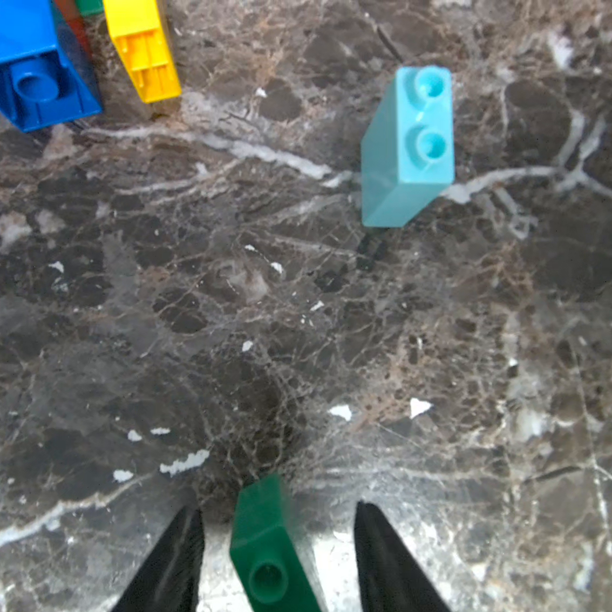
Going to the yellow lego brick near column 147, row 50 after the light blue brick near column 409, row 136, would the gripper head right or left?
left
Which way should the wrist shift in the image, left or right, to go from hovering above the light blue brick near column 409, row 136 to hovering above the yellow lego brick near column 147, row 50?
left
